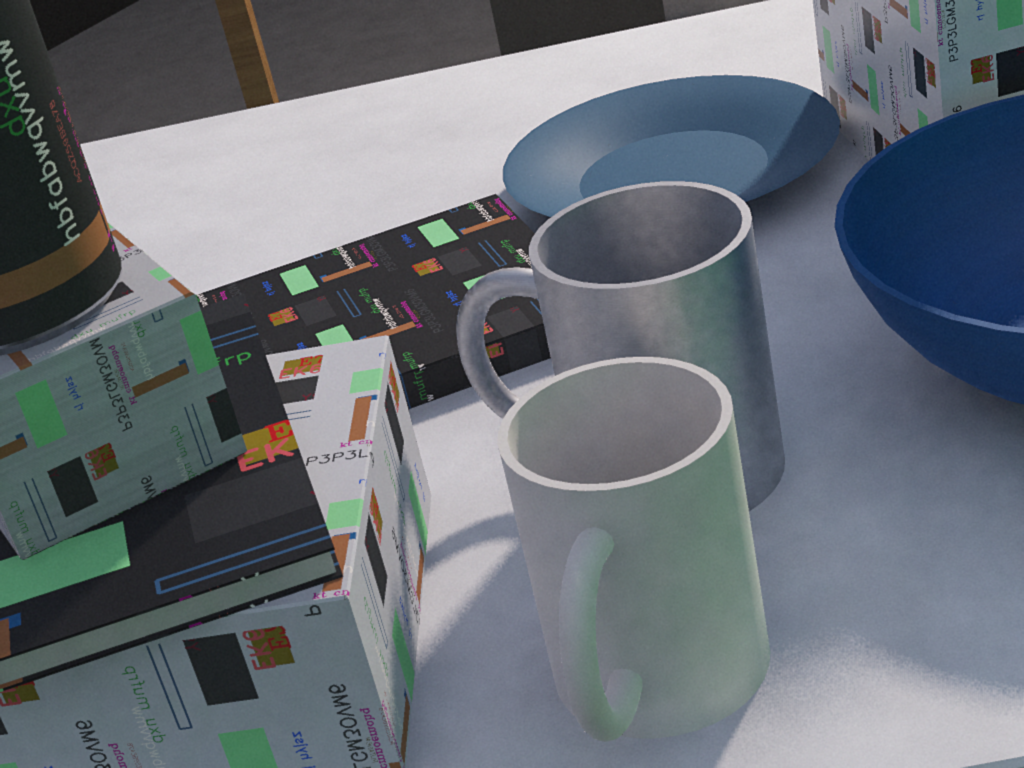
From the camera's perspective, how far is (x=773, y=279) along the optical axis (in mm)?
739

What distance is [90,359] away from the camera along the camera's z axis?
502mm

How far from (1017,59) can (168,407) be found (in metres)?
0.381

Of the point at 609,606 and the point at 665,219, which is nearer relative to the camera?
the point at 609,606

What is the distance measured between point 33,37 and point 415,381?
26.0 cm

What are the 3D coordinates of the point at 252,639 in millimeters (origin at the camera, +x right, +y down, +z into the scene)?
(-74, 73, 495)

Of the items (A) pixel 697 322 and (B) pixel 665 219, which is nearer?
(A) pixel 697 322

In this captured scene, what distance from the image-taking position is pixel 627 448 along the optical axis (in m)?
0.541

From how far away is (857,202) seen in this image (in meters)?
0.657

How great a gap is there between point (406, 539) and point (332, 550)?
9.8cm

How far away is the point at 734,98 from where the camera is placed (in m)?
0.878

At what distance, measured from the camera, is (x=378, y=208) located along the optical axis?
0.881 m

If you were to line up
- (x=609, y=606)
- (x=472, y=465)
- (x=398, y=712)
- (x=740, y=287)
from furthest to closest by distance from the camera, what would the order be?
(x=472, y=465) → (x=740, y=287) → (x=398, y=712) → (x=609, y=606)

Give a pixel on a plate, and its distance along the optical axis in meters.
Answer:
(674,140), 0.871 meters

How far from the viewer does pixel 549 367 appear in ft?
2.340

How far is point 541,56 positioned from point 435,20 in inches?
111.16

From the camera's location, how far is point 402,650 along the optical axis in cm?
54.9

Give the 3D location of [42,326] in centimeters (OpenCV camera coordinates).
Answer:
(-13.5, -1.6, 49.6)
